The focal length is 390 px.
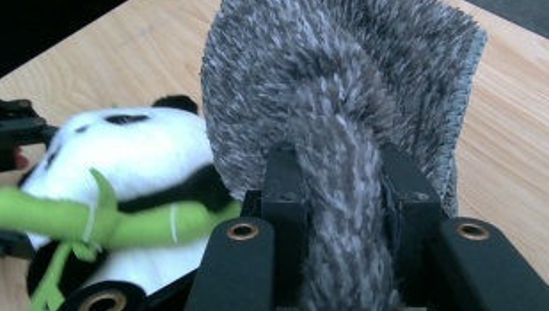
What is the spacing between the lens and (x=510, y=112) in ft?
0.981

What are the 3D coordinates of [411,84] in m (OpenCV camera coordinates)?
(0.043, -0.022, 0.117)

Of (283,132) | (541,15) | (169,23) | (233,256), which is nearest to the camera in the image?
(233,256)

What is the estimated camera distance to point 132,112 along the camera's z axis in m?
0.253

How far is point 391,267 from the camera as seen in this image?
74 millimetres

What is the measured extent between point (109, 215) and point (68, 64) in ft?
1.061

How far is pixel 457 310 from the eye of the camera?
61 millimetres

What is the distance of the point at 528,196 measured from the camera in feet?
0.862

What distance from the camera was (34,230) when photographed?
0.190 m

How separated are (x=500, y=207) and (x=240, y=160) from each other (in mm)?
227

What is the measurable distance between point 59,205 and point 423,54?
179mm

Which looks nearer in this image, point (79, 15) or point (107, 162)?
point (107, 162)

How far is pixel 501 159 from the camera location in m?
0.281

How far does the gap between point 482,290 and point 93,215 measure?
18.7cm

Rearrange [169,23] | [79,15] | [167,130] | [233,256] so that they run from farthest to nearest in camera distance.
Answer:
1. [79,15]
2. [169,23]
3. [167,130]
4. [233,256]

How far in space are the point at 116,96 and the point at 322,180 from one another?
37.5 centimetres

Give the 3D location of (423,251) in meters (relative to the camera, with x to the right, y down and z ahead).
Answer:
(0.029, 0.019, 0.074)

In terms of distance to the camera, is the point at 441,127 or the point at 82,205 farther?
the point at 82,205

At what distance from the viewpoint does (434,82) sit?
0.117 m

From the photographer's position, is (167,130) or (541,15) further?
(541,15)

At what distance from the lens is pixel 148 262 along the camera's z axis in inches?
7.62

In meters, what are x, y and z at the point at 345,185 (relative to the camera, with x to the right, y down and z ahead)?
(0.015, 0.006, 0.081)

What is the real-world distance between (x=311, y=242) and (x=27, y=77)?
1.603 ft
